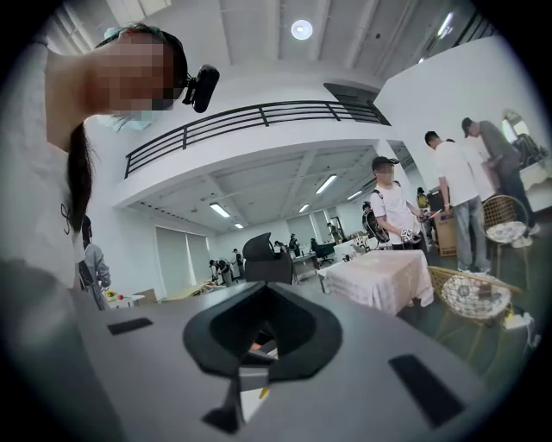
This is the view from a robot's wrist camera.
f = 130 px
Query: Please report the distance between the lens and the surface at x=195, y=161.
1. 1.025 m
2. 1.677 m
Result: 2
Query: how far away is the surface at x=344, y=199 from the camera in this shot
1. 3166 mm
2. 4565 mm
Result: 2
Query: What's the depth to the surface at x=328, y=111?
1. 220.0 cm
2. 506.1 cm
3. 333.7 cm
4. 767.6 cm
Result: 1
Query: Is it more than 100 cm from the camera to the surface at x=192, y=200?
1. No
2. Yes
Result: 2
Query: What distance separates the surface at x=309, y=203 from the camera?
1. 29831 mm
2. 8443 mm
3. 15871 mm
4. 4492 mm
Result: 4
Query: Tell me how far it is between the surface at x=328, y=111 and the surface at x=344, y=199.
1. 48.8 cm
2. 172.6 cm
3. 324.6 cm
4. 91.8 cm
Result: 3
